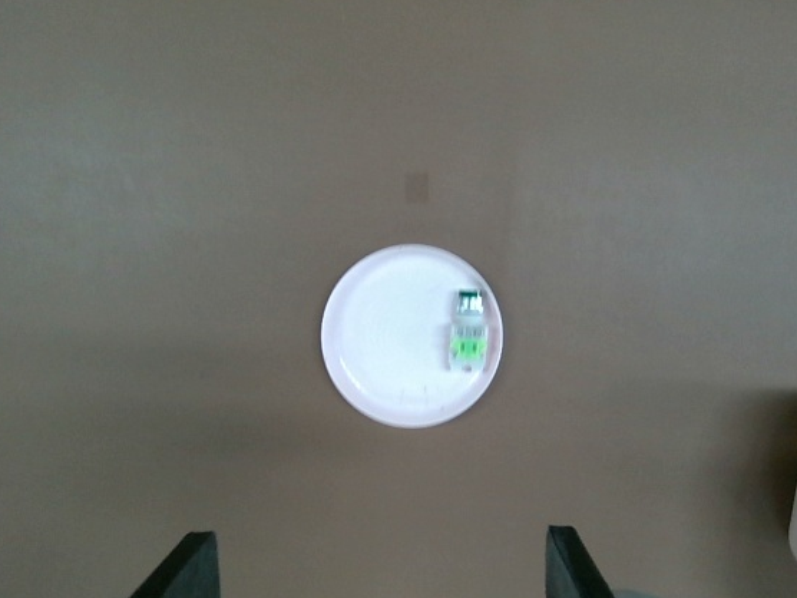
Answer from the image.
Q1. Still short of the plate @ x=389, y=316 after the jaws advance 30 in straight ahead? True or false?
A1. False

